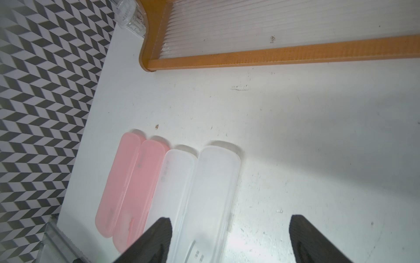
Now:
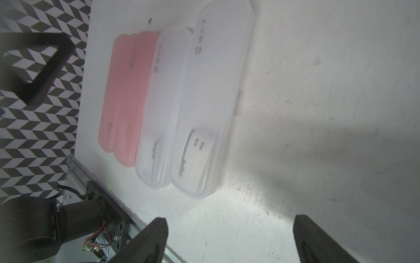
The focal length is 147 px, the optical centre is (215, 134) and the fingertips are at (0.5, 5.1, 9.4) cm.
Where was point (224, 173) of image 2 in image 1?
out of view
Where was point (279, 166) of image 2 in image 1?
out of view
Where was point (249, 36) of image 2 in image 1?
[237, 175]
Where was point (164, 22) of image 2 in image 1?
[170, 133]
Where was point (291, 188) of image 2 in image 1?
out of view
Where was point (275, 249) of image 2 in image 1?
out of view
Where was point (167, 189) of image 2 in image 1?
out of view
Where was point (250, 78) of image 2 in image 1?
[238, 206]
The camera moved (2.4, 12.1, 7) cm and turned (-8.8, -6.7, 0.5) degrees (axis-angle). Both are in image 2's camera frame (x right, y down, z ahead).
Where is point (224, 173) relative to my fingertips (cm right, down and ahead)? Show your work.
Same point in image 1: out of view, so can't triangulate
Depth by eye ≈ 16.8 cm
Right of the camera ≈ 1.1 cm
Down from the camera ≈ 4.1 cm
Offset = (right, down, depth) - fingertips = (1.1, 4.1, 16.8) - (0.5, 5.1, 9.4) = (0.6, -1.0, 7.4) cm
Between the fingers? no
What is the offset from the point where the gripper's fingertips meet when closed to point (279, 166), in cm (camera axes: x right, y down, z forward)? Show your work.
Same point in image 1: out of view, so can't triangulate
Depth by eye ≈ 13.7 cm
Right of the camera ≈ 6.0 cm
Down from the camera ≈ 2.7 cm
Offset = (right, down, depth) - fingertips = (6.0, 2.7, 13.7) - (0.5, 5.1, 9.4) = (5.5, -2.4, 4.3) cm
Between the fingers? no
